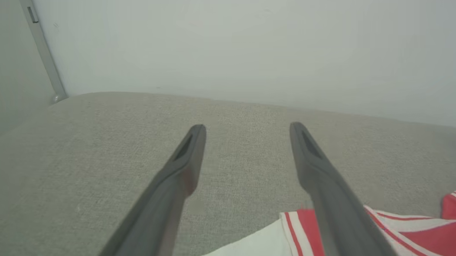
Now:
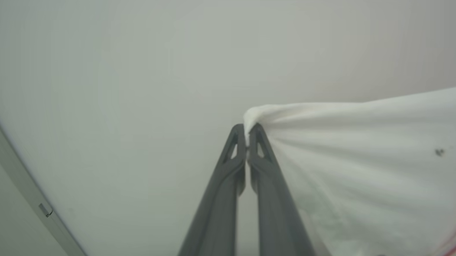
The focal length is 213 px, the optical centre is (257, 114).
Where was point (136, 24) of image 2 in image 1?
out of view
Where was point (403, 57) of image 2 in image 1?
out of view
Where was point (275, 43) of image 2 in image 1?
out of view
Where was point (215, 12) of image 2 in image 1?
out of view
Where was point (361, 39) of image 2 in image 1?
out of view
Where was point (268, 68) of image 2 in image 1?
out of view
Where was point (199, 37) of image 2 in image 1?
out of view
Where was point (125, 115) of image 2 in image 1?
out of view
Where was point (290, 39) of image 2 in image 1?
out of view
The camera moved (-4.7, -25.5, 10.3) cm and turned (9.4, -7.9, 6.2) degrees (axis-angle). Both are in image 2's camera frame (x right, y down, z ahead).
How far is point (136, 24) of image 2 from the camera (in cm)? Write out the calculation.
In image 1: out of view, so can't triangulate
Depth by eye ≈ 35.1 cm
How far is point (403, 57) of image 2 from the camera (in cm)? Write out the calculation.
In image 1: out of view, so can't triangulate
Depth by eye ≈ 32.0 cm
